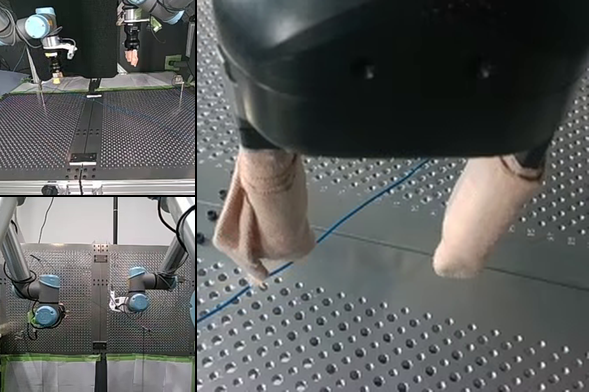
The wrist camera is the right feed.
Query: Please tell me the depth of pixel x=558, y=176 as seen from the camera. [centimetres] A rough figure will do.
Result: Depth: 62 cm.
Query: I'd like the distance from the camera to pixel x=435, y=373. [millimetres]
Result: Approximately 445 mm.
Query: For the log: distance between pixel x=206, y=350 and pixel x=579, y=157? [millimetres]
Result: Close to 462 mm.
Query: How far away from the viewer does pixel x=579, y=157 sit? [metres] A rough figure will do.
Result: Somewhere near 0.65 m.
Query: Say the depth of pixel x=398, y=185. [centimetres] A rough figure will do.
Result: It's roughly 58 cm from the lens.
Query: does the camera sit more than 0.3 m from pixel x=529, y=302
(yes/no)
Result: yes
